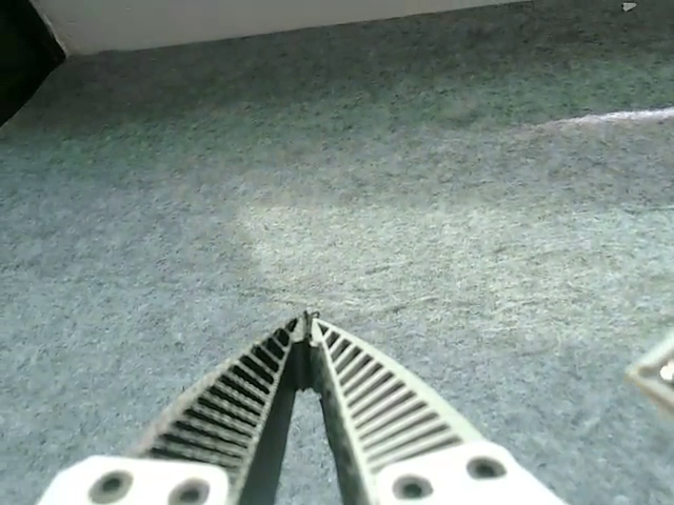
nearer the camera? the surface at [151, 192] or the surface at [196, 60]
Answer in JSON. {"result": "surface at [151, 192]"}
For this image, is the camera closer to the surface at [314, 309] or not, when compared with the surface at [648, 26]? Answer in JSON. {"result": true}
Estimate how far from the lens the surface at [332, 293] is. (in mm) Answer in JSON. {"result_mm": 243}
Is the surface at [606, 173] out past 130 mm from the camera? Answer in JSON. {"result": true}
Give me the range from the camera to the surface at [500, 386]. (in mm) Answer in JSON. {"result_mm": 192}
